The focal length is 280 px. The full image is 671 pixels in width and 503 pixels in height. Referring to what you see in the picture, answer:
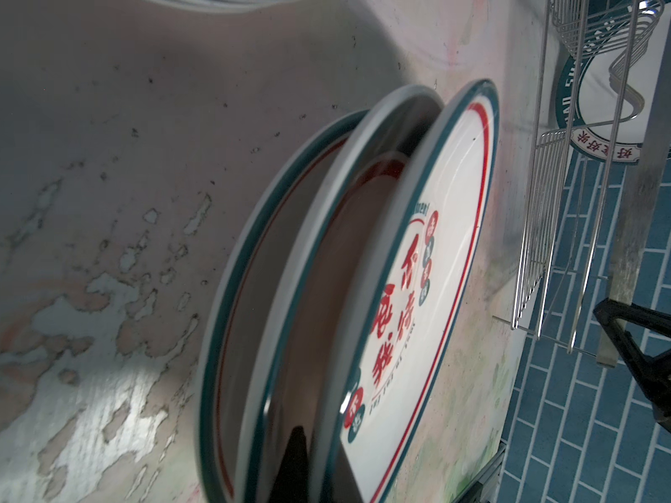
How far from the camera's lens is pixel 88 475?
86mm

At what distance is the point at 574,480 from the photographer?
0.621 m

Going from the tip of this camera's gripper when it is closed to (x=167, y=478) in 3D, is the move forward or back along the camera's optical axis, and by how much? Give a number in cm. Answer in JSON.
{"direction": "forward", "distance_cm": 1.7}

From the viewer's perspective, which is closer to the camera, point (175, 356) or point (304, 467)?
point (304, 467)

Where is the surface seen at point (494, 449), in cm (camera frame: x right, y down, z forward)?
(34.5, 40.5, 61.7)

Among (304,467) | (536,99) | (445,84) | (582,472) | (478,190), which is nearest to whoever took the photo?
(304,467)

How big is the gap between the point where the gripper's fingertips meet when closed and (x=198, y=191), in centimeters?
9.2

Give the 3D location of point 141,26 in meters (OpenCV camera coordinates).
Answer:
(-0.060, -0.065, 0.088)

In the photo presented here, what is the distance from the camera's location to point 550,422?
0.669m

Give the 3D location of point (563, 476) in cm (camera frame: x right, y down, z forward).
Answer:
(50.4, 46.6, 63.4)

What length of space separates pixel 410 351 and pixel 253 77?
16.3 cm

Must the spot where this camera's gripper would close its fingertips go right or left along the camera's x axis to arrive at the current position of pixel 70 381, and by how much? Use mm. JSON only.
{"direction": "left", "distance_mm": 77}

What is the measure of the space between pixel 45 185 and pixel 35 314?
0.035 meters

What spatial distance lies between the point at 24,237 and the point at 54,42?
0.163 ft

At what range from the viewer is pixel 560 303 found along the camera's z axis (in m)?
0.700

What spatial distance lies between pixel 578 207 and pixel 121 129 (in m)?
0.878

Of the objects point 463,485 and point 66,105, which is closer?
point 66,105

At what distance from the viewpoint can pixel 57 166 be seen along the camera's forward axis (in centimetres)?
7.6

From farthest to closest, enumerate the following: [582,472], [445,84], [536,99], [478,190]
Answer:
[582,472] → [536,99] → [445,84] → [478,190]

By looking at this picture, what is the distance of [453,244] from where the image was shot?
18.8 cm

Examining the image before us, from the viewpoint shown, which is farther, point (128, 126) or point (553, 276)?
point (553, 276)

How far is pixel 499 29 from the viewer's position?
0.286 m

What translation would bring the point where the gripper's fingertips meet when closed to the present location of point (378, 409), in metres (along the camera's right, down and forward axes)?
(0.033, 0.025, 0.066)

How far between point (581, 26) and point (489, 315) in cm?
36.3

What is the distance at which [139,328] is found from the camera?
3.71 inches

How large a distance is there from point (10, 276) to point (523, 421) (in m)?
0.917

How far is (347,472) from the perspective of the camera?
0.225ft
